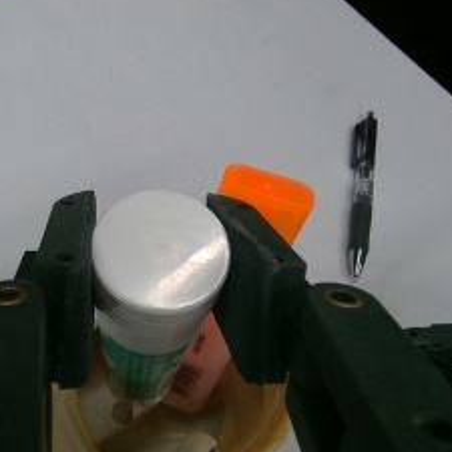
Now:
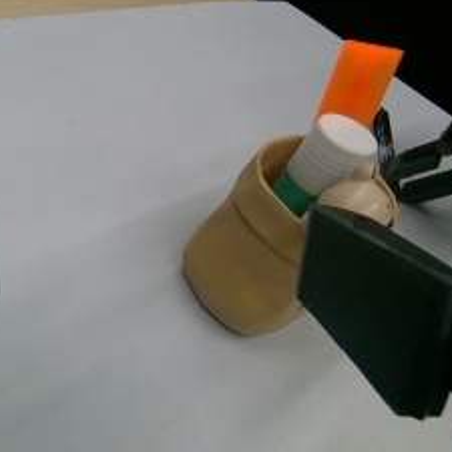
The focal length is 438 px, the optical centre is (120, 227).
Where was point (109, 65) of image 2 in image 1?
[3, 78]
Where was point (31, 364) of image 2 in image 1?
out of view
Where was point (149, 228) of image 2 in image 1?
hidden
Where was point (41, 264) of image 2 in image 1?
out of view
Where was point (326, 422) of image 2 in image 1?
out of view
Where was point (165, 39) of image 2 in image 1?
[92, 25]
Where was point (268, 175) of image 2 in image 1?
hidden
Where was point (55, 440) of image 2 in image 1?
out of view
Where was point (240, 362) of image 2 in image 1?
out of view
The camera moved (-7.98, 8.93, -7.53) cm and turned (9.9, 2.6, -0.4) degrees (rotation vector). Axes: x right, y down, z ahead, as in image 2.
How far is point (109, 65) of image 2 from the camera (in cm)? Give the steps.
In image 1: (3, 78)
Lens distortion: small
Without the rotation = (3, 78) rotated by (-9.9, -2.6, 0.4) degrees = (-12, 156)
Shift in x = -12 − 109 = -121 px
Pixels from centre = -12 − 120 = -132 px
Depth = (focal length × move right − pixels from centre × move ahead) / shift = (438 × (-7.98) − (-132) × (-7.53)) / (-121) = (-3495.24 − 993.96) / (-121) = -4489.2 / (-121) = 37.1 cm
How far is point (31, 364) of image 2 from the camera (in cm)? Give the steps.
In image 1: out of view, so can't triangulate
Depth ≈ 19.4 cm
